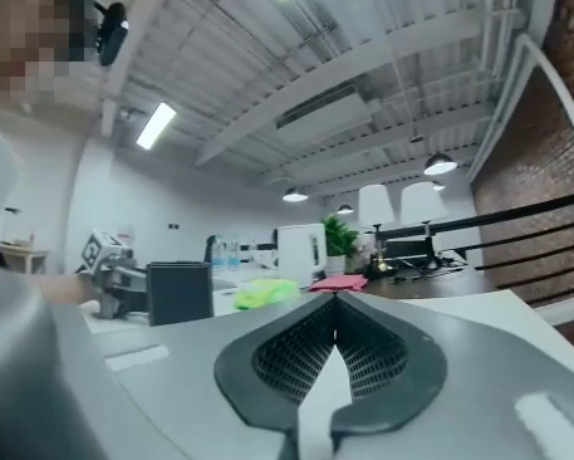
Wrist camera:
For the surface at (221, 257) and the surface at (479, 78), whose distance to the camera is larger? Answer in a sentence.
Given the surface at (221, 257) and the surface at (479, 78), the farther one from the lens is the surface at (479, 78).
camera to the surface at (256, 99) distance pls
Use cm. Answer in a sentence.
From where the picture was taken, the surface at (256, 99) is about 252 centimetres away.
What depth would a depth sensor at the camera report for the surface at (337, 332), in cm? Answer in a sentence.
The camera sees the surface at (337, 332) at a depth of 11 centimetres.
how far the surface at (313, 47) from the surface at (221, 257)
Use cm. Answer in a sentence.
The vector from the surface at (313, 47) to the surface at (221, 257) has a length of 232 centimetres.
